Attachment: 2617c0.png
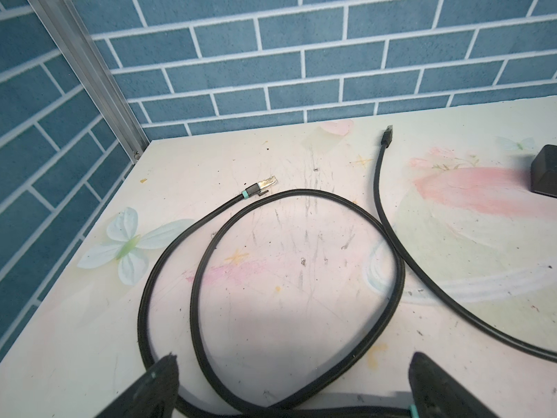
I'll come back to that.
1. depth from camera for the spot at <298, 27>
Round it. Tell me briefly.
The spot at <298, 27> lies at roughly 35cm from the camera.
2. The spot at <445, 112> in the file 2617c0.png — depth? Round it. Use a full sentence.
The depth of the spot at <445, 112> in the file 2617c0.png is 37cm.
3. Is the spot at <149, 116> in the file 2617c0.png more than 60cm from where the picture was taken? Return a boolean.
false
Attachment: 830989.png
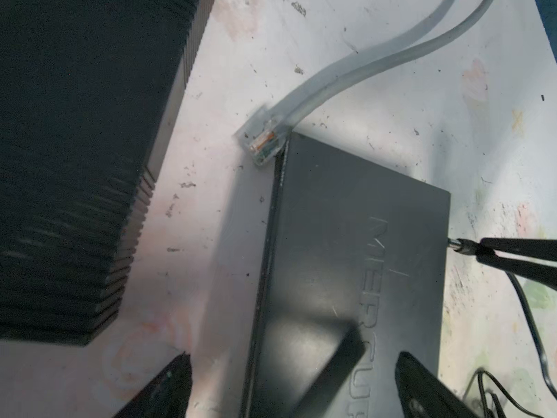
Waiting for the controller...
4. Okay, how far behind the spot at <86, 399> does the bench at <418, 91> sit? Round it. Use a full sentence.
Relative to the spot at <86, 399>, the bench at <418, 91> is further back by 8cm.
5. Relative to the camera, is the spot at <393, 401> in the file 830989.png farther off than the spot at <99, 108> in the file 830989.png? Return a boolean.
true
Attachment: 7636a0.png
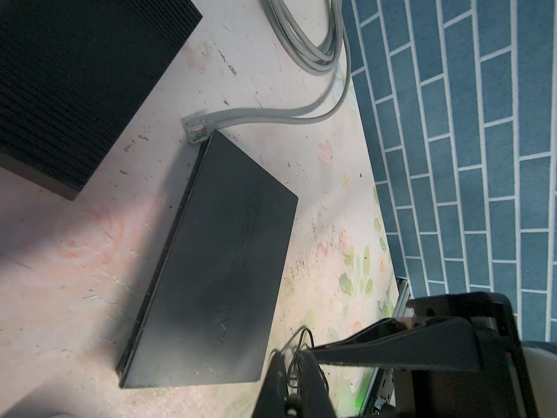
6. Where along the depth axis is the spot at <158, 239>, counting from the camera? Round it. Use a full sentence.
Looking through the camera, the spot at <158, 239> is about 17cm away.
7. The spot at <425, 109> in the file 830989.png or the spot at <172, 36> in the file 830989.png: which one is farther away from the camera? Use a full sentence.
Looking at the spot at <425, 109> in the file 830989.png and the spot at <172, 36> in the file 830989.png, the one further back is the spot at <425, 109> in the file 830989.png.
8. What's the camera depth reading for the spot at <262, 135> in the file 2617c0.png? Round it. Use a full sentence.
Seen from the camera, the spot at <262, 135> in the file 2617c0.png lies at a depth of 39cm.
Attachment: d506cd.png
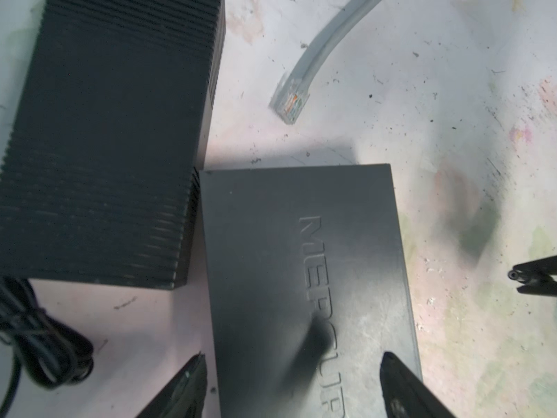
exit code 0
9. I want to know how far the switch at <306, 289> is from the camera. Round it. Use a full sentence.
Seen from the camera, the switch at <306, 289> lies at a depth of 11cm.
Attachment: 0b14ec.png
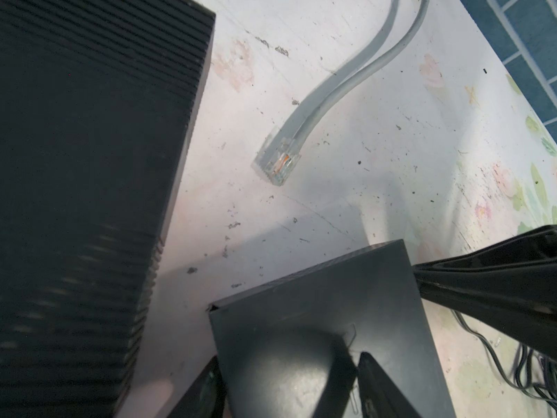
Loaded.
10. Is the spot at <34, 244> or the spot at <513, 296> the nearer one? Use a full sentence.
Checking the spot at <34, 244> against the spot at <513, 296>, the one with less depth is the spot at <34, 244>.
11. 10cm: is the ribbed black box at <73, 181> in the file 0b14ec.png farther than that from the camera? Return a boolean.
false
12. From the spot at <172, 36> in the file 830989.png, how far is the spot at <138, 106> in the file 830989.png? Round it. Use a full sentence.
Between the spot at <172, 36> in the file 830989.png and the spot at <138, 106> in the file 830989.png, the distance is 3cm.
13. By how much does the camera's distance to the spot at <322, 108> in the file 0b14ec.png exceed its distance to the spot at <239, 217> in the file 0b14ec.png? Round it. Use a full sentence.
The depth gap between the spot at <239, 217> in the file 0b14ec.png and the farther spot at <322, 108> in the file 0b14ec.png is 4cm.
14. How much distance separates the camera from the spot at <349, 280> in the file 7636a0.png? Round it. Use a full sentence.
Along the camera's viewing axis, the spot at <349, 280> in the file 7636a0.png is 36cm out.
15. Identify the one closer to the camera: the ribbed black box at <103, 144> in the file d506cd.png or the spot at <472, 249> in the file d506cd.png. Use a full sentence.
Between the ribbed black box at <103, 144> in the file d506cd.png and the spot at <472, 249> in the file d506cd.png, the one closer to the camera is the ribbed black box at <103, 144> in the file d506cd.png.
